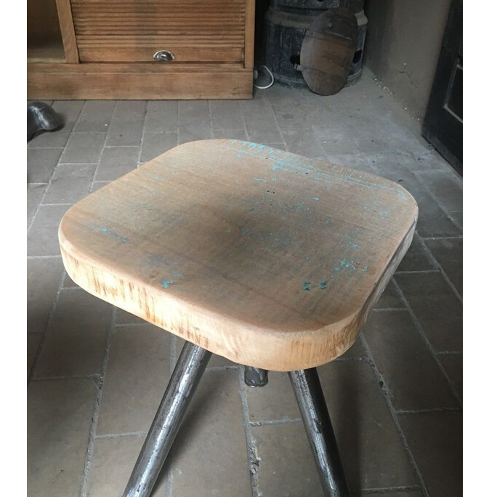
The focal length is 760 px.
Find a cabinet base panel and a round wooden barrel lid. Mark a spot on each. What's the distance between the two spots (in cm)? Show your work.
Cabinet base panel: pixel (136, 83), depth ~ 281.5 cm
Round wooden barrel lid: pixel (329, 51), depth ~ 289.4 cm
Gap across the image ~ 73.8 cm
Depth gap = 289.4 - 281.5 = 7.9 cm
Distance = sqrt(gap across the image**2 + depth gap**2) = sqrt(73.8**2 + 7.9**2) = 74.2 cm
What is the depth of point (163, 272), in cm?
94.6
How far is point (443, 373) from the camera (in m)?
1.54
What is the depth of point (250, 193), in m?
1.08
